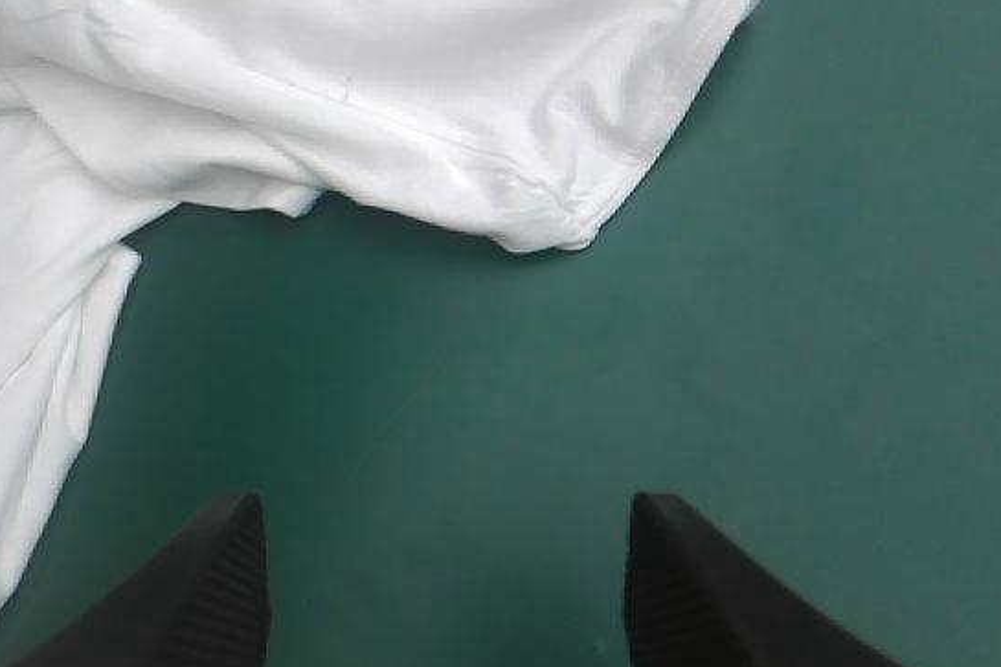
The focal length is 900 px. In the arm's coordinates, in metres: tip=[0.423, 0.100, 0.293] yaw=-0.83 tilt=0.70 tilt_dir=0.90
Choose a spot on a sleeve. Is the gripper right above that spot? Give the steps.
Sleeve: at (577, 52)
Where the gripper would land: (504, 602)
Gap right in the image ≈ 0.030 m
Gap up in the image ≈ 0.197 m
Image right, in the arm's axes = (cos(yaw), sin(yaw)) = (cos(-0.83), sin(-0.83)) = (0.675, -0.738)
Image up, in the arm's axes = (-sin(yaw), cos(yaw)) = (0.738, 0.675)
Move = gap right × image right + gap up × image up = 0.030 × (0.675, -0.738) + 0.197 × (0.738, 0.675) = (0.166, 0.111) m
Goal = tip + move = (0.423, 0.100) + (0.166, 0.111) = (0.589, 0.211) m
Distance to move = √(0.166² + 0.111²) = 0.200 m
Lined up (within 0.02 m)? 0.200 ≥ 0.02, so no
